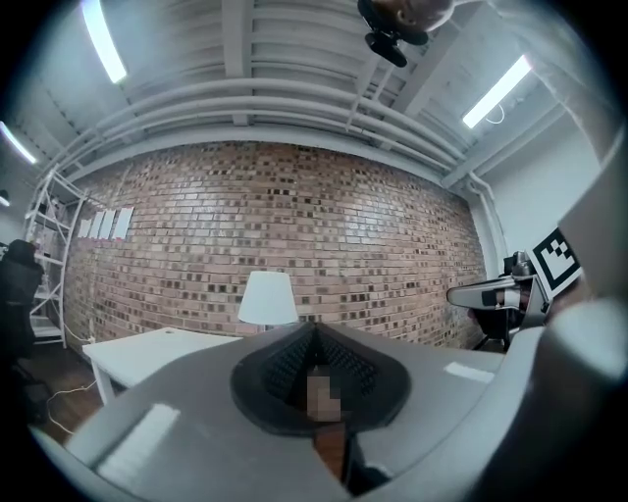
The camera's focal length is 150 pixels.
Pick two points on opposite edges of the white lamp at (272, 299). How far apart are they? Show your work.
True size ≈ 16.9 cm
Opposite edges: (242, 299), (292, 299)
Size in pixels = 292 − 242 = 50 px
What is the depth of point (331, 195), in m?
1.18
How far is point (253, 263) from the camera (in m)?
0.92
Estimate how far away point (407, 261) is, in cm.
117.5
